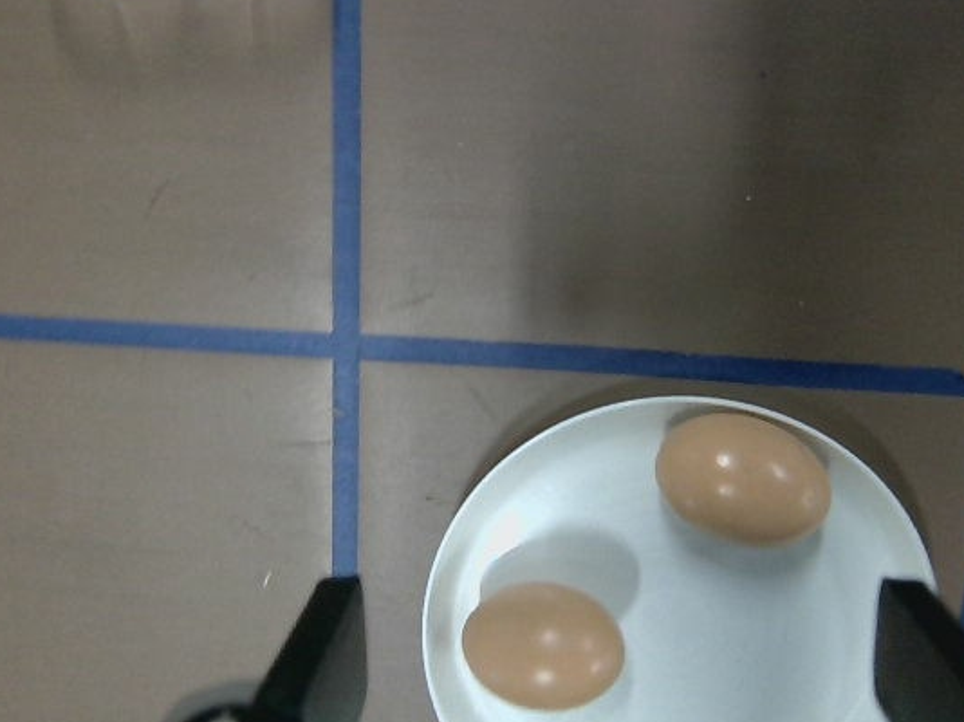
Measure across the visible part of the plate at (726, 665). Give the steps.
Physical span ≈ 17.5 cm
Edge pixels: (428, 579), (934, 579)
Span in pixels = 934 - 428 = 506 px
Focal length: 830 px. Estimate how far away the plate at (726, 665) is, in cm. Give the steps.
Distance from the camera = focal length × physical span / span in pixels = 830 × 17.5 / 506 = 28.7 cm
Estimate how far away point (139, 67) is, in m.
0.288
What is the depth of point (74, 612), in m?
0.329
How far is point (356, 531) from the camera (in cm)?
31.5
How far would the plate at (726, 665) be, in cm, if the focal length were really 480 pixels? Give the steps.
Distance from the camera = focal length × physical span / span in pixels = 480 × 17.5 / 506 = 16.6 cm
